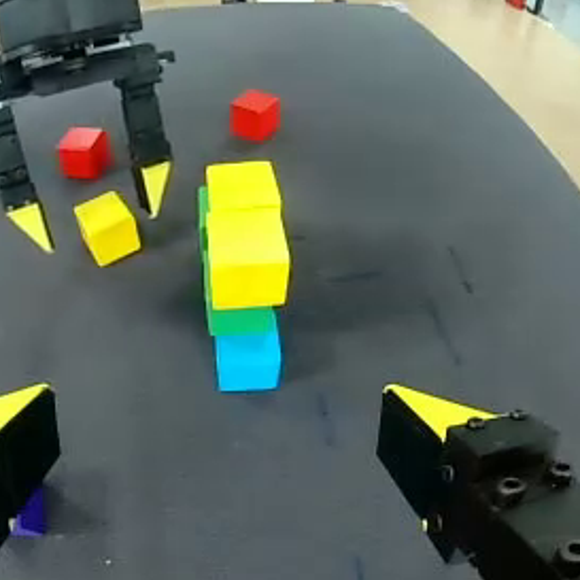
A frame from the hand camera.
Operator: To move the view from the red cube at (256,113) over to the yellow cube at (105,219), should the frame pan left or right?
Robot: left
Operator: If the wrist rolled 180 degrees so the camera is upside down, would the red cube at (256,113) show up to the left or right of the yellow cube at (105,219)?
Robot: left
